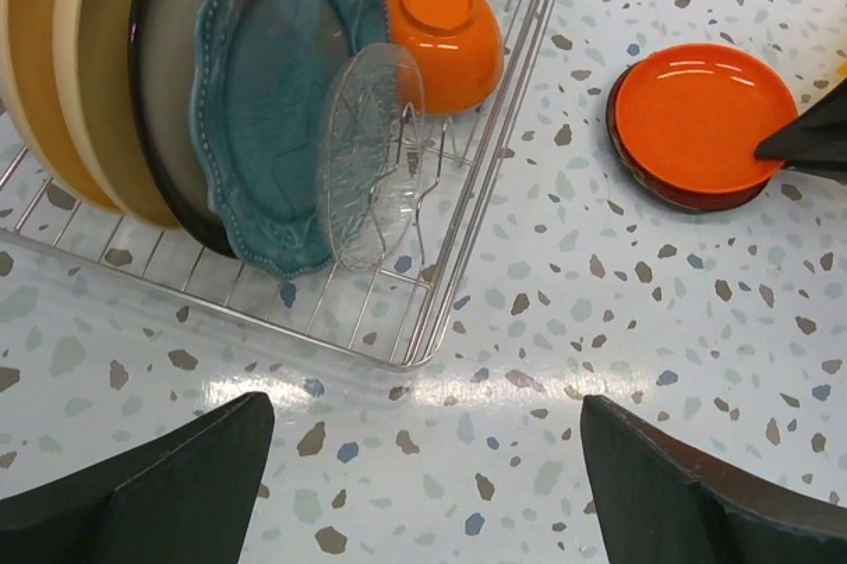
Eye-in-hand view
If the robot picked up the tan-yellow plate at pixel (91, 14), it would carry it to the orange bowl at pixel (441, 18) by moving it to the right in the frame.
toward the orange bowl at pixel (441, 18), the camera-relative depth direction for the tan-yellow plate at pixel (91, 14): farther
